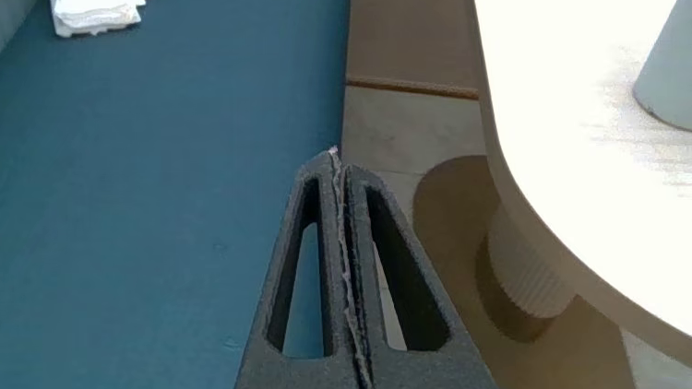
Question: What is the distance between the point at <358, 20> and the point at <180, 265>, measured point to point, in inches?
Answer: about 43.7 in

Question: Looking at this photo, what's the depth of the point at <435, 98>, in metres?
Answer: about 1.737 m

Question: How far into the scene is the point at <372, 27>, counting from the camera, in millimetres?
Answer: about 1615 mm

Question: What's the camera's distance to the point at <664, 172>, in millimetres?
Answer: about 385 mm

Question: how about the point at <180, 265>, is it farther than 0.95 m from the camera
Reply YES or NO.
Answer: NO

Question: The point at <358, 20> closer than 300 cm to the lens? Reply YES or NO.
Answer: YES

